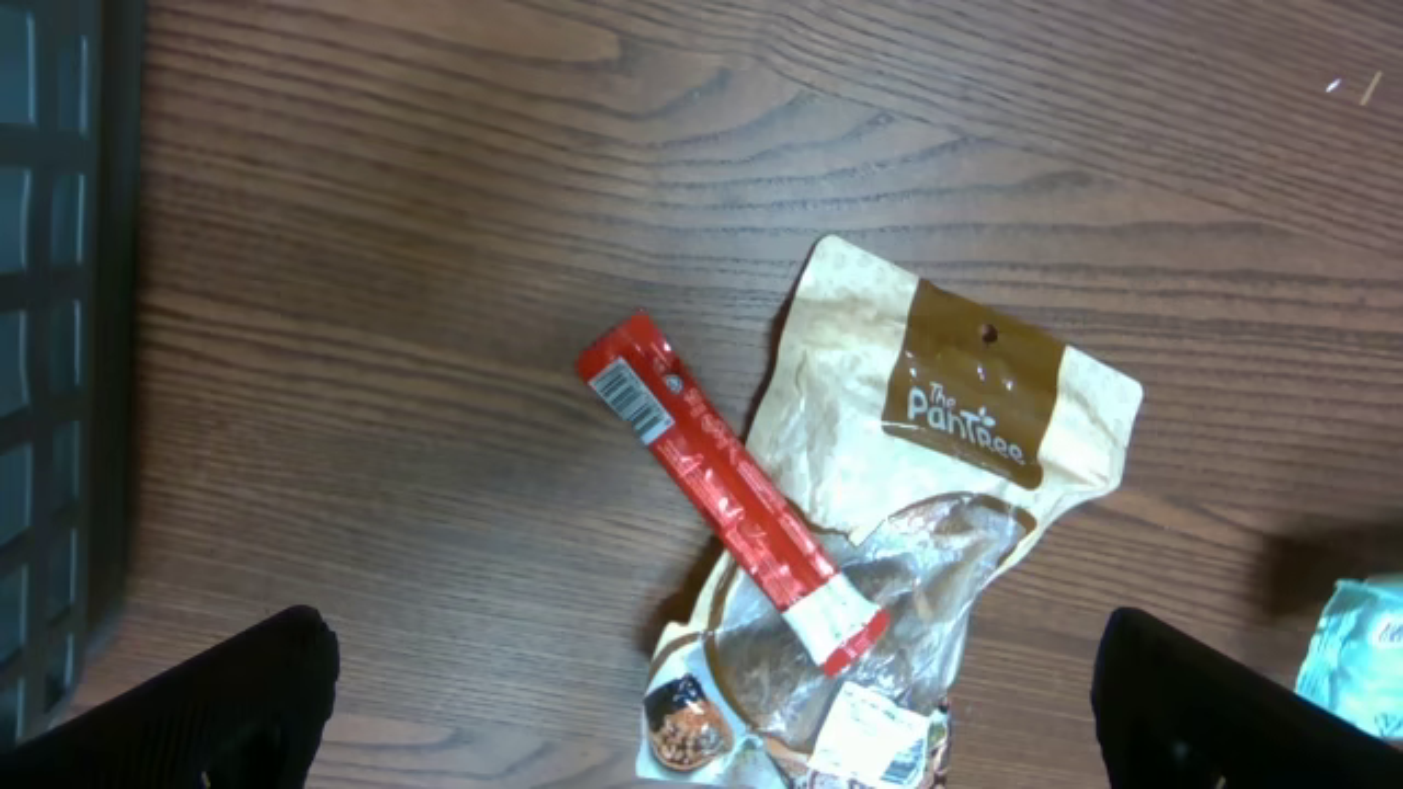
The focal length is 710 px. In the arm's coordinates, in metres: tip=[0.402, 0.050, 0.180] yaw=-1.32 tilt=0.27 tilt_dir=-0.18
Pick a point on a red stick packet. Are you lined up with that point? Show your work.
Red stick packet: at (630, 369)
Spot straight below the gripper: (648, 386)
Error right in the picture: about -0.007 m
Error up in the picture: about 0.007 m
Picture right, in the arm's axes = (cos(yaw), sin(yaw)) = (cos(-1.32), sin(-1.32)) = (0.248, -0.969)
Picture up, in the arm's axes = (-sin(yaw), cos(yaw)) = (0.969, 0.248)
Move = error right * picture right + error up * picture up = -0.007 * (0.248, -0.969) + 0.007 * (0.969, 0.248) = (0.005, 0.009) m
New position = tip + move = (0.402, 0.050) + (0.005, 0.009) = (0.407, 0.059) m
Distance to move = sqrt(0.005^2 + 0.009^2) = 0.010 m
Lined up (within 0.02 m)? 0.010 < 0.02, so yes
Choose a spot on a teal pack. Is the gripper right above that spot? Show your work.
Teal pack: at (1351, 669)
Spot straight below the gripper: (648, 386)
Error right in the picture: about 0.304 m
Error up in the picture: about -0.124 m
Picture right, in the arm's axes = (cos(yaw), sin(yaw)) = (cos(-1.32), sin(-1.32)) = (0.248, -0.969)
Picture up, in the arm's axes = (-sin(yaw), cos(yaw)) = (0.969, 0.248)
Move = error right * picture right + error up * picture up = 0.304 * (0.248, -0.969) + (-0.124) * (0.969, 0.248) = (-0.045, -0.325) m
New position = tip + move = (0.402, 0.050) + (-0.045, -0.325) = (0.357, -0.275) m
Distance to move = sqrt((-0.045)^2 + (-0.325)^2) = 0.328 m
Lined up (within 0.02 m)? 0.328 >= 0.02, so no
